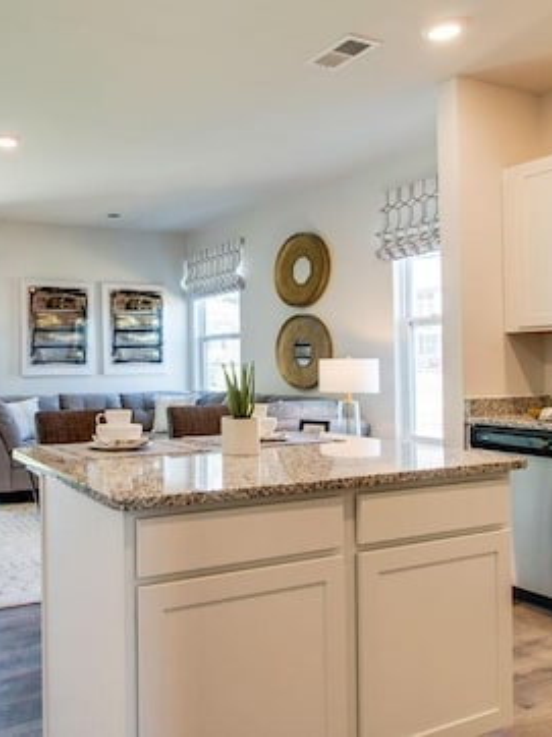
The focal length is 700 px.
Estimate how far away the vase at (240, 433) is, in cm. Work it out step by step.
Endpoints: (240, 418), (240, 455)
True size ≈ 12.0 cm
Size in the image = 455 − 418 = 37 px
Depth = focal length × true size ÷ size in the image = 700 × 12.0 ÷ 37 = 227.0 cm
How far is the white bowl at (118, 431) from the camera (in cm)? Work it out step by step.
Endpoints: (95, 433), (143, 433)
True size ≈ 16.9 cm
Size in the image = 143 − 95 = 48 px
Depth = focal length × true size ÷ size in the image = 700 × 16.9 ÷ 48 = 246.5 cm
